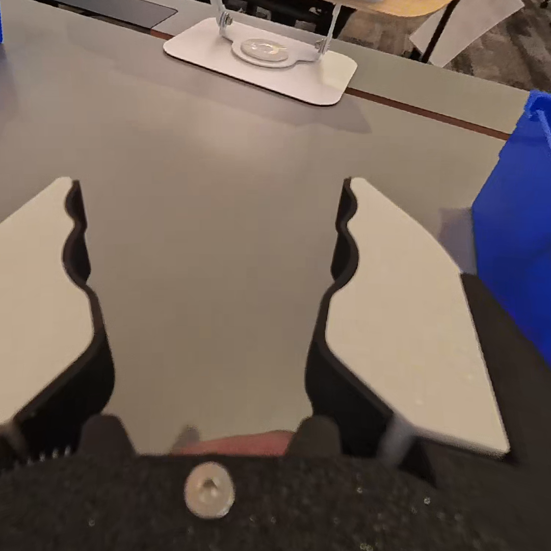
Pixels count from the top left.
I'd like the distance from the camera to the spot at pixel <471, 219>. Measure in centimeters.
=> It's roughly 37.3 cm from the lens.
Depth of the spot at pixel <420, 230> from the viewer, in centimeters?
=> The depth is 10.6 cm.
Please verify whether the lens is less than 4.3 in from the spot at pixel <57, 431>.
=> yes
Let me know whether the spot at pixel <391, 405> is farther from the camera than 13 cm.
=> no
